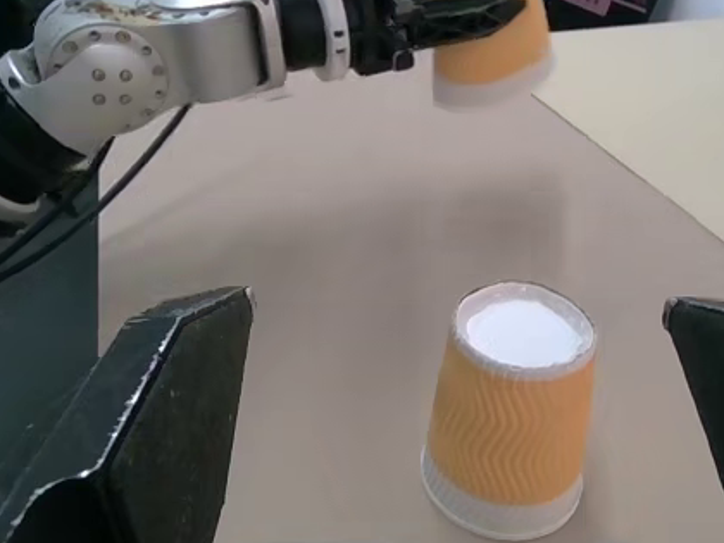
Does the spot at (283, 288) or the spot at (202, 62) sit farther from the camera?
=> the spot at (283, 288)
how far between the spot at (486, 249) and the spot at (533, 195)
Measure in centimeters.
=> about 8.3 cm
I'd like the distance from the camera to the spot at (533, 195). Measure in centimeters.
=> about 48.8 cm
